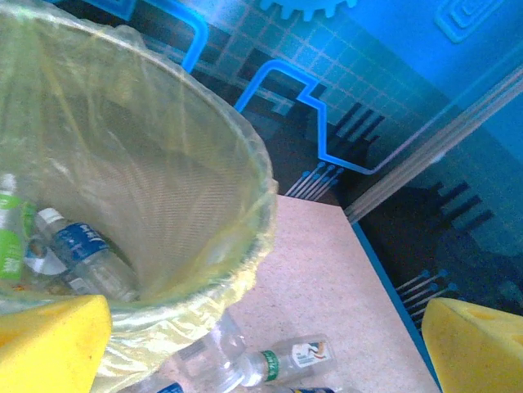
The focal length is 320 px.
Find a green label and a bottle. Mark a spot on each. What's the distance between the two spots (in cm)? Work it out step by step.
Green label: at (11, 254), depth ≈ 27.9 cm
Bottle: at (84, 253), depth ≈ 37.0 cm
Offset in the image plane ≈ 2.1 cm
Depth offset = 37.0 - 27.9 = 9.1 cm
Straight-line distance = √(offset in the image plane² + depth offset²) = √(2.1² + 9.1²) = 9.3 cm
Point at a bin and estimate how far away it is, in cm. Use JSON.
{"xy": [126, 146], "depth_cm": 36.2}
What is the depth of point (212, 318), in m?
0.175
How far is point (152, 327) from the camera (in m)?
0.153
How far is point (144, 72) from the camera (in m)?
0.310
